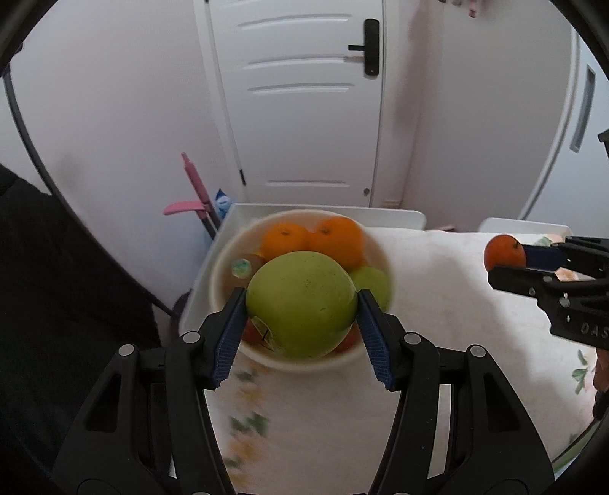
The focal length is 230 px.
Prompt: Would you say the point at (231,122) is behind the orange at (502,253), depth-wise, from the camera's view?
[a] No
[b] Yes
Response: b

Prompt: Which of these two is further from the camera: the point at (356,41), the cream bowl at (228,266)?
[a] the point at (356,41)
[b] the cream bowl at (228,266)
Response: a

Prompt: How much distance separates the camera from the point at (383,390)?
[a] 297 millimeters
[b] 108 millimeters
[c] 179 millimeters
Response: c

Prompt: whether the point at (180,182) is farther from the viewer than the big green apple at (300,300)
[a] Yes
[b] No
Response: a

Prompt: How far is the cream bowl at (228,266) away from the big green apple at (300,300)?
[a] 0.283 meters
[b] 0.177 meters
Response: b

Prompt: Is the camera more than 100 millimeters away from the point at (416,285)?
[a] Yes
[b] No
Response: a

